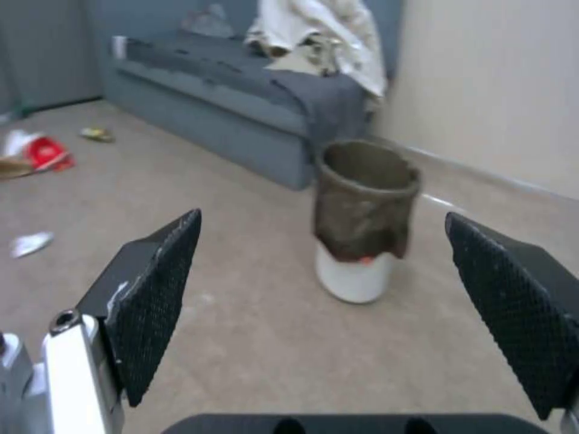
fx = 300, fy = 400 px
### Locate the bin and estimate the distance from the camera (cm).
(364, 219), 62cm

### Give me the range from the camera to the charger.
I don't see any charger in this image.

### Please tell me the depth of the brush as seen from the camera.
I can't find the brush in this picture.

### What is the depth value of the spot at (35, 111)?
The spot at (35, 111) sits about 149cm away.

